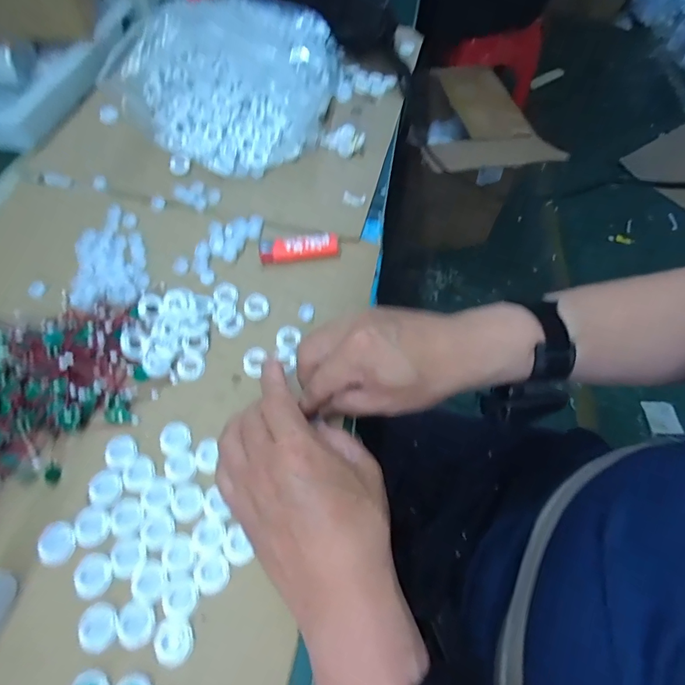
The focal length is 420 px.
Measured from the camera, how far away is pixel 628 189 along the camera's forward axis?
162.2 centimetres

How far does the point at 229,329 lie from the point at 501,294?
120.5 cm

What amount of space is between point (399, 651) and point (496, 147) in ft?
3.67

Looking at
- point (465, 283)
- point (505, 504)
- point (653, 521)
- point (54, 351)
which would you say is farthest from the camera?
point (465, 283)

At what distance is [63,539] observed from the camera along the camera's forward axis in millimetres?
292

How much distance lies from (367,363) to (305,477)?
0.09 meters

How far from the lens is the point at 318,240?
1.415ft

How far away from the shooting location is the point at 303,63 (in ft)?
1.82

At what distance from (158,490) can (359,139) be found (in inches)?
17.64

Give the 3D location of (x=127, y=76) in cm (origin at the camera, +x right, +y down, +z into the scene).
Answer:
(-23.2, -28.7, 45.1)

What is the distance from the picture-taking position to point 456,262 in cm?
137.3

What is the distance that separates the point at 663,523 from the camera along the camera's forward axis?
272 mm

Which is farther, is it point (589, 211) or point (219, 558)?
point (589, 211)

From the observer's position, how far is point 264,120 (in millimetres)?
511

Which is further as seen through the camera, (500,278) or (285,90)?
(500,278)

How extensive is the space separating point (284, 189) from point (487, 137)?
0.87 meters

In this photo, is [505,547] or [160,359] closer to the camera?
[160,359]

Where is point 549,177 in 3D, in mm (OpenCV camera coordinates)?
(786, -624, 1585)

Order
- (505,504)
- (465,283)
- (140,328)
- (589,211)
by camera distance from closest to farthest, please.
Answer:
(140,328) < (505,504) < (465,283) < (589,211)

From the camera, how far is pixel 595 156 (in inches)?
65.54

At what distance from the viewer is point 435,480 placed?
46.8 centimetres

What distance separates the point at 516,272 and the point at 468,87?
58.7cm

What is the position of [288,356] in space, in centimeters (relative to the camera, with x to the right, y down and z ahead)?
(-4.8, 1.3, 37.4)
